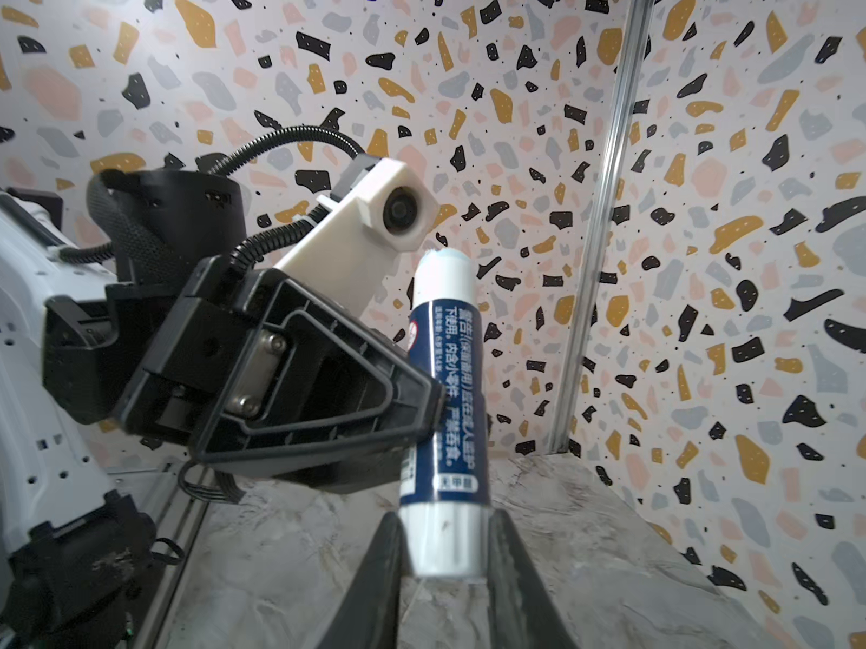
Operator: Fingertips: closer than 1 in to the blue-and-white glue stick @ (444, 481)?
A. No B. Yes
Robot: B. Yes
